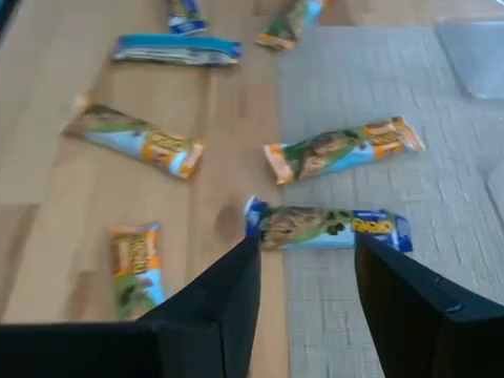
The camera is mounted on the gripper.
The real width of the Chewy bar near (338,150) is roughly 34 millimeters.
The z-distance from the camera to the Chewy bar near (338,150) is 297 millimeters.
